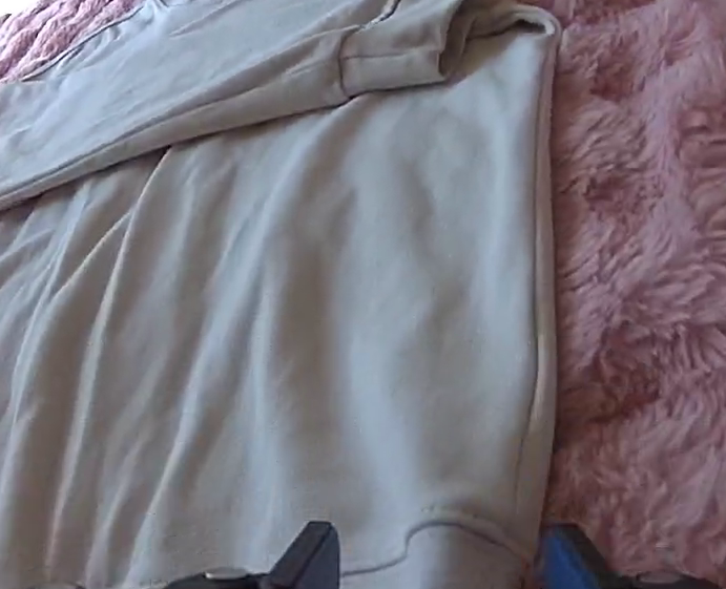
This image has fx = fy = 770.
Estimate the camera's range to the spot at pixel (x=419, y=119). 33.0 centimetres.
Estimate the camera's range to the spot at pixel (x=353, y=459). 22.6 centimetres.
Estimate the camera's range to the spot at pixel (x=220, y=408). 27.6 centimetres.
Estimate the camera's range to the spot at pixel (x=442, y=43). 35.0 centimetres.
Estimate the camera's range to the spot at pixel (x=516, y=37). 34.3 centimetres.
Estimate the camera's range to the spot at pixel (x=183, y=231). 35.8 centimetres.
